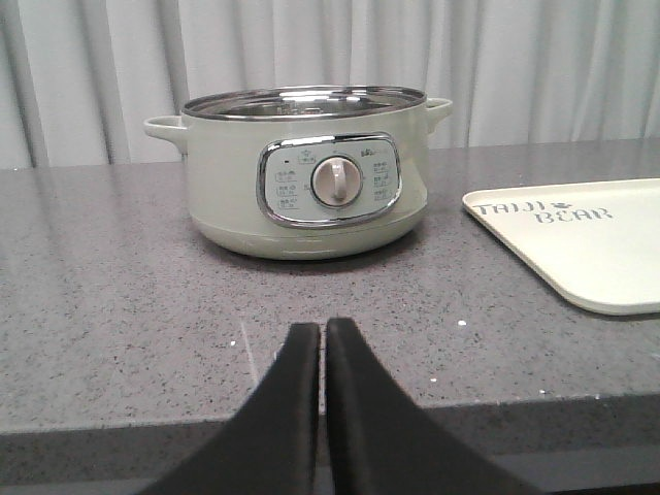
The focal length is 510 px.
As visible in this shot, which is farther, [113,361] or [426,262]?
[426,262]

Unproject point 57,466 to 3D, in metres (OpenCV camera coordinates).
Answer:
(-0.144, 0.133, 0.287)

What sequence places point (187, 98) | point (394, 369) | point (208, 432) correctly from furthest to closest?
point (187, 98) > point (394, 369) > point (208, 432)

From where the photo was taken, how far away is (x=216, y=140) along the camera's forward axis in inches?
16.54

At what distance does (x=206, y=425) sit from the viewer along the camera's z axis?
28.1 centimetres

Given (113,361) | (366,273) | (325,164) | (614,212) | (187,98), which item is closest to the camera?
(113,361)

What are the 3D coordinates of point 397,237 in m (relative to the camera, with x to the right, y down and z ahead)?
(0.075, 0.010, 0.468)

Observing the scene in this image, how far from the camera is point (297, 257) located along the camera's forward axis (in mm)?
437

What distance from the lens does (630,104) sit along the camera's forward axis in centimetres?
88.6

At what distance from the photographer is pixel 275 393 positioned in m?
0.08

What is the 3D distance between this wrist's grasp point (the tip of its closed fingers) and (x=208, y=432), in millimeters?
191

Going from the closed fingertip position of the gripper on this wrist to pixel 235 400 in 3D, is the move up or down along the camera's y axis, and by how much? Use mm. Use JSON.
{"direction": "down", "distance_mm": 69}

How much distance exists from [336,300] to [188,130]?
0.20 m

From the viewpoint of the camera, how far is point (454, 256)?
459 millimetres

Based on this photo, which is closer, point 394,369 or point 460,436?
point 460,436

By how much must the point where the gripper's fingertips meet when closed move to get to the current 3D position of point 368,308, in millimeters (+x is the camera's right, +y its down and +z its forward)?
(39, 31, 260)

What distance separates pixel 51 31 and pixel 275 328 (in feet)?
2.27

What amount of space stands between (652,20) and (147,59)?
818 mm

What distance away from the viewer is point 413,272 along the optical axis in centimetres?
43.3

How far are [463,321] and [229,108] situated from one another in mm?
347

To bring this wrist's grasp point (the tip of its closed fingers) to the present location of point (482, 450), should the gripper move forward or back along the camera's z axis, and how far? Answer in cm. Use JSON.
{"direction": "forward", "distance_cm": 16.9}

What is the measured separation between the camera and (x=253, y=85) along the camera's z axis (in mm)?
857

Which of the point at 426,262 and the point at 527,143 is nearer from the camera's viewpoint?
the point at 426,262

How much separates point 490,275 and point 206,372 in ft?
0.79

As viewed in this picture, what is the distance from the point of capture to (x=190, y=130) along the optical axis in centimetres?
44.6

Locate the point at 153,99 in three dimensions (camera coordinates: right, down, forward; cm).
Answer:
(-26.6, -20.8, 83.9)

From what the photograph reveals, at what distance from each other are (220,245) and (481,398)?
0.881 ft
